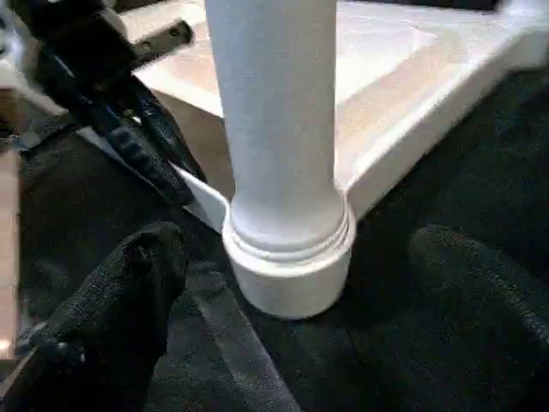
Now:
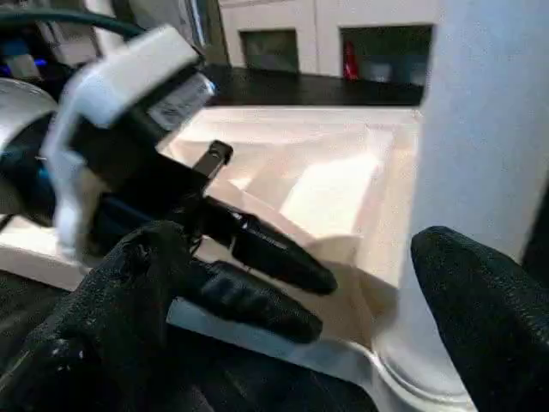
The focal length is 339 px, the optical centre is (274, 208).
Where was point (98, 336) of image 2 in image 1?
on the gripper
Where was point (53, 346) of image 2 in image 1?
on the gripper
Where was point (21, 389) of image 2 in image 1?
on the gripper
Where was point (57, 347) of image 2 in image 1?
on the gripper
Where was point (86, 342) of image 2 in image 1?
on the gripper
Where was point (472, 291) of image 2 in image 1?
on the gripper
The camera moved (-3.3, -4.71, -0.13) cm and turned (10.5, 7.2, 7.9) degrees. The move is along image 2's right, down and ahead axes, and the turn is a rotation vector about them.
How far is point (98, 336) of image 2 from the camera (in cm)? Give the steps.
Same point in image 1: it moves with the camera, so can't triangulate
Depth ≈ 5.5 cm
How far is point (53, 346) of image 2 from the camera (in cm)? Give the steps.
Same point in image 1: it moves with the camera, so can't triangulate
Depth ≈ 5.1 cm
